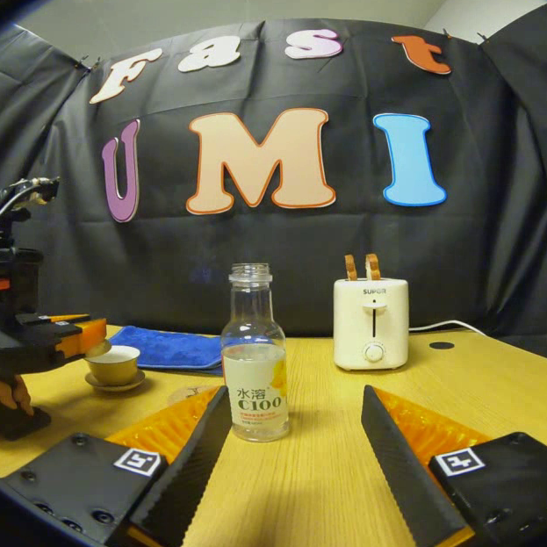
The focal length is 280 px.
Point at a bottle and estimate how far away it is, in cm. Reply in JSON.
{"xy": [251, 334], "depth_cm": 25.0}
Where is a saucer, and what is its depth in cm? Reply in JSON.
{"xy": [138, 379], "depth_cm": 33.6}
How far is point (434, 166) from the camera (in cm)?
65.6
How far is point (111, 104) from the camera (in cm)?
69.4
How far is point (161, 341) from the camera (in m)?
0.517
